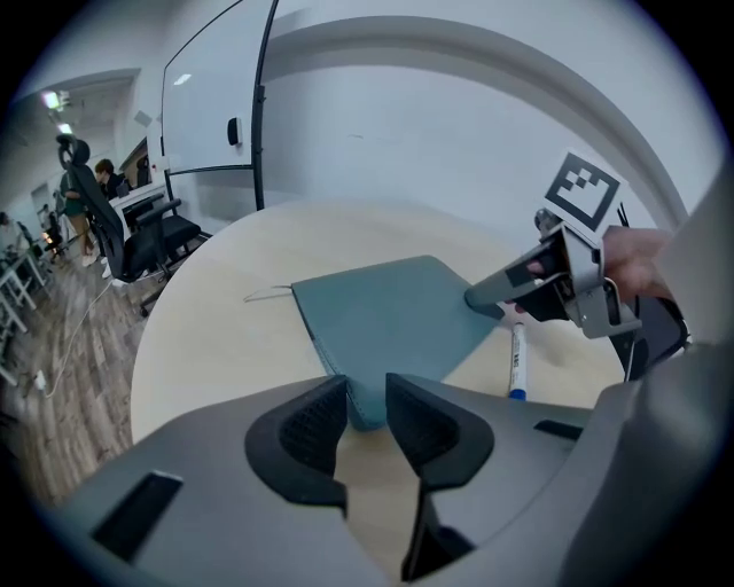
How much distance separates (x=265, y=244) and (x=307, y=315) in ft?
0.60

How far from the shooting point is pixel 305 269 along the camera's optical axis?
0.22 meters

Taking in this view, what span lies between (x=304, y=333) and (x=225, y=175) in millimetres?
1619

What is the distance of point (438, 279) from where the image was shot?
0.662 ft

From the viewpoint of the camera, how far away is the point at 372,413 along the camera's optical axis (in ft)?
0.35

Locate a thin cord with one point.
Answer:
[265,295]

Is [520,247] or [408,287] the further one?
[520,247]

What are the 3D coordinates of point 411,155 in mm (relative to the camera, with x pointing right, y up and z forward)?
(186, 579, 614)

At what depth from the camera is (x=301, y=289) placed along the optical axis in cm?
18.0

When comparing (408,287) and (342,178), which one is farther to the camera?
(342,178)

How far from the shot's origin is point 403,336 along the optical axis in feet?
0.46

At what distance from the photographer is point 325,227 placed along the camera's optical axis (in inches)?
13.31

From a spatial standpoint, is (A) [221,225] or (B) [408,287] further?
(A) [221,225]

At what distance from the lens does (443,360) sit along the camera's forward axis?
0.444 feet

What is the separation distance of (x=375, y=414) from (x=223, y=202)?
180.4cm

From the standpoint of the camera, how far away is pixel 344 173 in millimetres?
753

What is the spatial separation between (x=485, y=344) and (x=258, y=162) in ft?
2.93

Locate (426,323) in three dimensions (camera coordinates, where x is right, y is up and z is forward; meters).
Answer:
(0.053, -0.029, 0.150)
